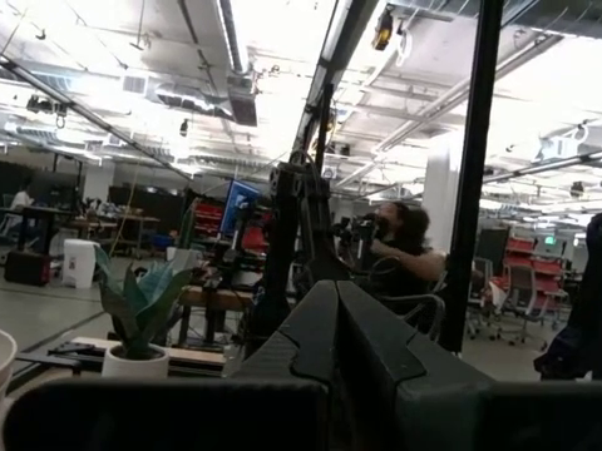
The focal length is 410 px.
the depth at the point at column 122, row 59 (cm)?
438.2 centimetres
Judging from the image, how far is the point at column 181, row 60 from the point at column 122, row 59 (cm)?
71.5 centimetres
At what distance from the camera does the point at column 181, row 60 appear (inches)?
165.9 inches
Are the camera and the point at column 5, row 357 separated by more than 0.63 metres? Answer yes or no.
No
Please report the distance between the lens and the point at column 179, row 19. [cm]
357.2 centimetres
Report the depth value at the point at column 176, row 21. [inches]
142.6 inches
